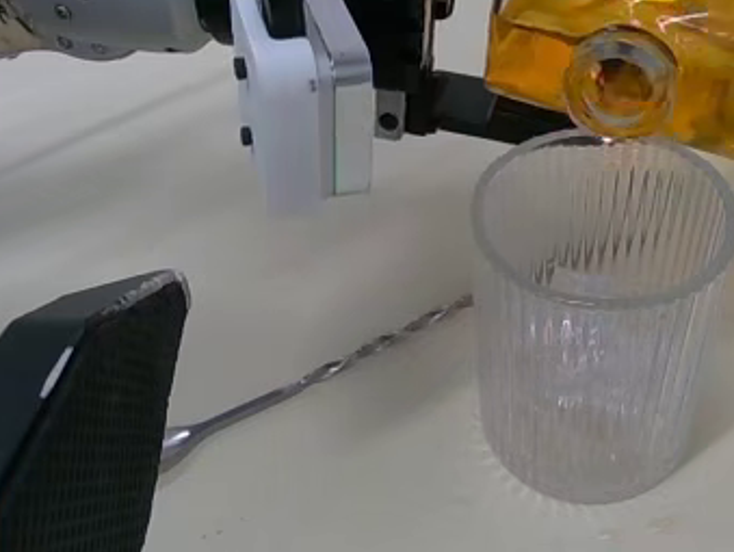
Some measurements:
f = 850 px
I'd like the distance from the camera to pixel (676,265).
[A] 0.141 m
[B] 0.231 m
B
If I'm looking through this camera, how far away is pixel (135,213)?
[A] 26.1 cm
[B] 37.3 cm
B
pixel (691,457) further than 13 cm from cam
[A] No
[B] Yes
B
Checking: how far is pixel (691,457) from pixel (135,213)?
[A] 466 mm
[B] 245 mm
B
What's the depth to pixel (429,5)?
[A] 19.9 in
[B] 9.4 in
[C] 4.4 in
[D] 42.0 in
B
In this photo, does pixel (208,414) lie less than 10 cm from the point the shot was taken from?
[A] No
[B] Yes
A
